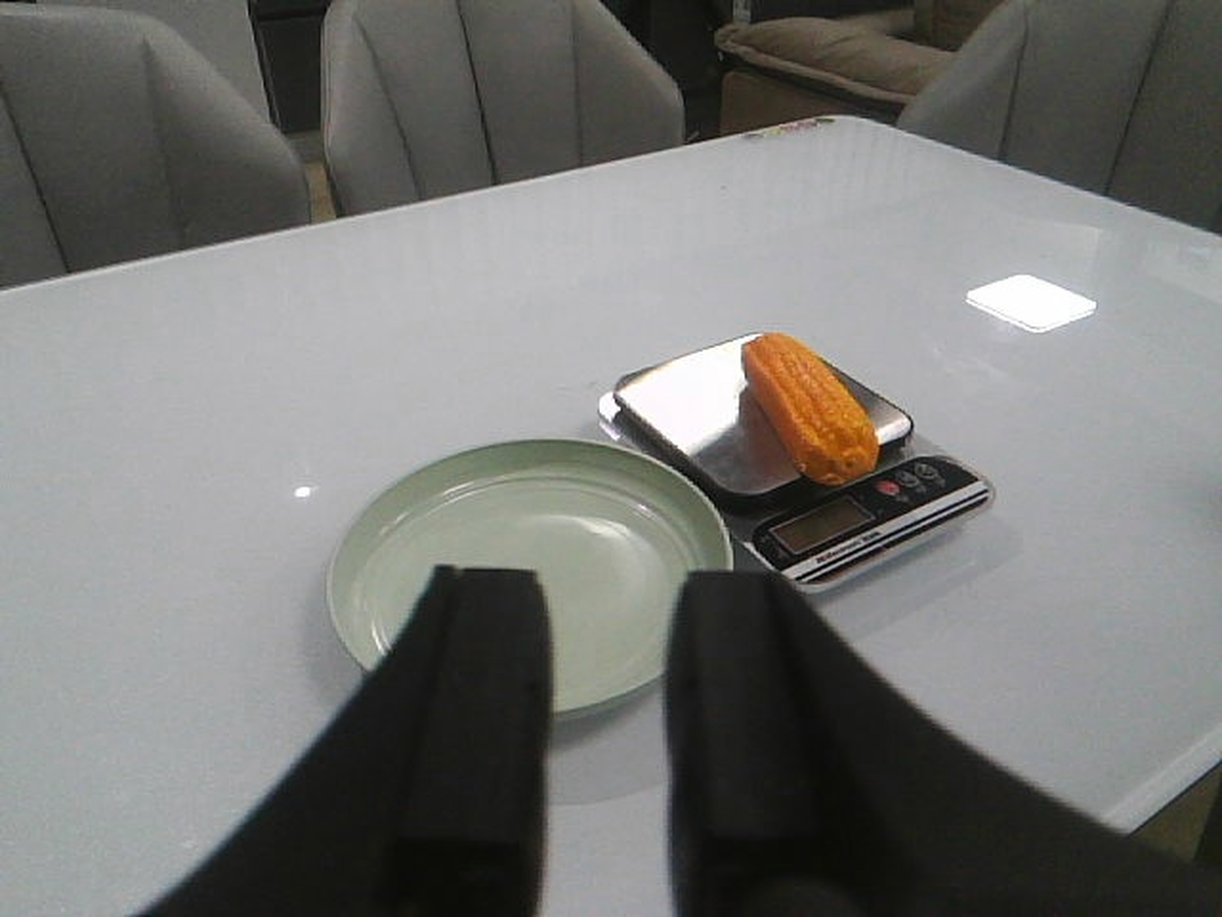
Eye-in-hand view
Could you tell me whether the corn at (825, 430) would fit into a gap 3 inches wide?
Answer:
yep
